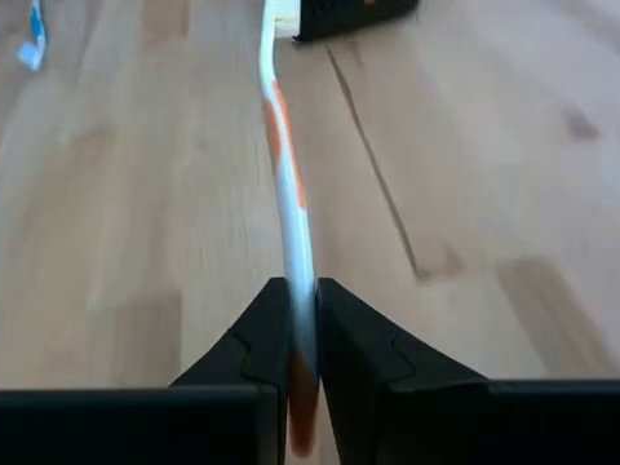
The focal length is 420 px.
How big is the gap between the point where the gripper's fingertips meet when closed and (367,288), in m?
0.04

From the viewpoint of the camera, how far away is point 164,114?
24.0 centimetres

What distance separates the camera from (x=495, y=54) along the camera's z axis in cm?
21.4

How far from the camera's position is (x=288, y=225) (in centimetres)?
11.1

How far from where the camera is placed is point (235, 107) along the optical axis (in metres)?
0.23

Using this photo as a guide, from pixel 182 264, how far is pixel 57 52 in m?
0.27

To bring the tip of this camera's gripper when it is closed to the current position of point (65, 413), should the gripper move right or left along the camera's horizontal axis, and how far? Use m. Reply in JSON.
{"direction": "left", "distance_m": 0.020}

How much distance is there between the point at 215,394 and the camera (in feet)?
0.11

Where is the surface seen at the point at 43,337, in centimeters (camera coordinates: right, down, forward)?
(-10.9, 4.3, 16.0)

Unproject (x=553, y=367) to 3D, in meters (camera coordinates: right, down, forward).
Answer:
(0.068, 0.038, 0.125)

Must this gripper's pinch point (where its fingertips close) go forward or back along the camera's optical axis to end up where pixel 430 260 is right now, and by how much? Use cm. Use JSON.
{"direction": "forward", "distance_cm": 4.3}

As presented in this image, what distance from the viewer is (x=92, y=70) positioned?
11.54 inches

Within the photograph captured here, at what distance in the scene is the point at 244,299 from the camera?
156mm

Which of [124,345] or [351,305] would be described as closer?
[351,305]

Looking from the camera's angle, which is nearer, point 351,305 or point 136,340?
point 351,305

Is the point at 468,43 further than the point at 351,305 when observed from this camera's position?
Yes

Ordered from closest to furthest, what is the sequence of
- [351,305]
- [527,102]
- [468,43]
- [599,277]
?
[351,305]
[599,277]
[527,102]
[468,43]

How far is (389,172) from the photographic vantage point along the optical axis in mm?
181

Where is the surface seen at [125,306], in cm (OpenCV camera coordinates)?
(-7.4, 3.0, 16.2)

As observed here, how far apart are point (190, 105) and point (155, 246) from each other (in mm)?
102

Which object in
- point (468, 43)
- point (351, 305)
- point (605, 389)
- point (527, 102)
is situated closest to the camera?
point (605, 389)

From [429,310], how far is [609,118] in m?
0.11

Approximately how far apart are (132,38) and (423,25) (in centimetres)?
21.7

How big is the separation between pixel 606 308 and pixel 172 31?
311 millimetres

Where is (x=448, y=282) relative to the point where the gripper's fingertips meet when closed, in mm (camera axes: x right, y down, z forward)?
(47, -1, 36)

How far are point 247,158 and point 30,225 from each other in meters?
0.12

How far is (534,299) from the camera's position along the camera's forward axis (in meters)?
0.14
